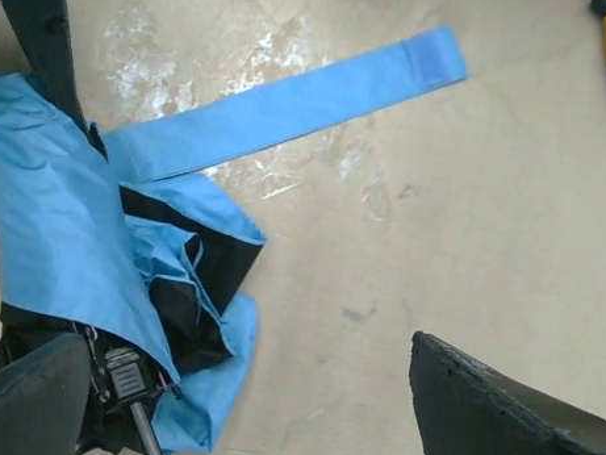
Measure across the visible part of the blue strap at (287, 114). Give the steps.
True span ≈ 3.1 cm
Endpoints: (277, 81), (295, 137)
Span in pixels = √((295 − 277)² + (137 − 81)²) = 59 px
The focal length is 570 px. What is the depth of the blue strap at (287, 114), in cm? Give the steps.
Depth = focal length × true span ÷ span in pixels = 570 × 3.1 ÷ 59 = 29.9 cm
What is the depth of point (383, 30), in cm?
31.1
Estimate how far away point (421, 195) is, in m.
0.31
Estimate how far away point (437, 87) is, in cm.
31.4
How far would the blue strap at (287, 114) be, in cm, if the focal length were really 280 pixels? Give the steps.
Depth = focal length × true span ÷ span in pixels = 280 × 3.1 ÷ 59 = 14.7 cm
